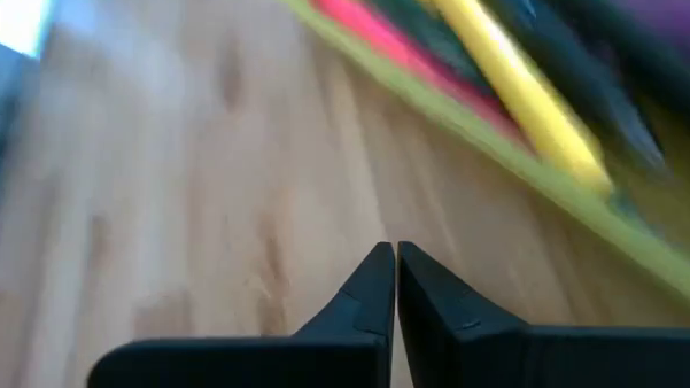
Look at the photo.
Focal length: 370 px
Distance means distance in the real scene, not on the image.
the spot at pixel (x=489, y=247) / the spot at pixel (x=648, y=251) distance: 38 mm
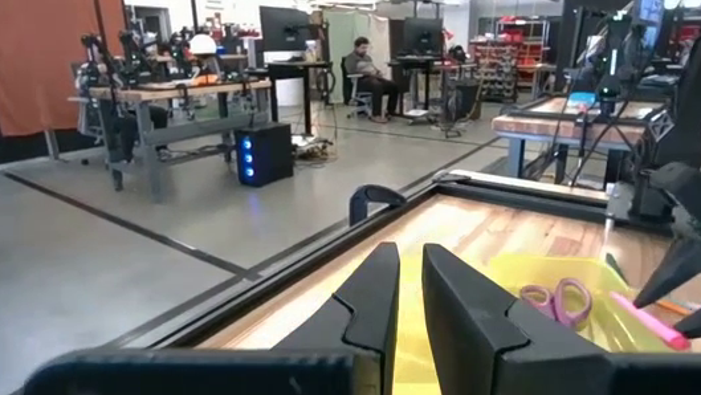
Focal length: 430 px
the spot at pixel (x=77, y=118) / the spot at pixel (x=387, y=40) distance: 3636 mm
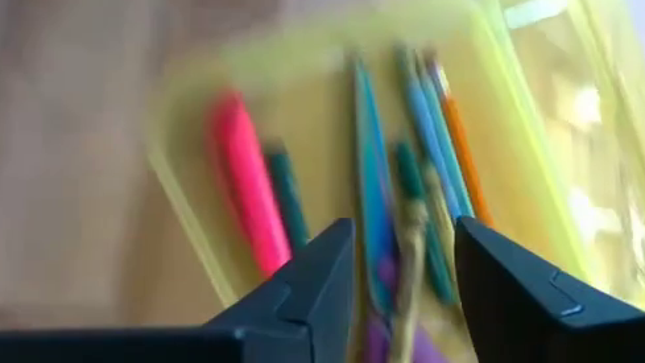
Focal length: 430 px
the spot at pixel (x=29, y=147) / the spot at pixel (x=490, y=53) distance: 202 mm
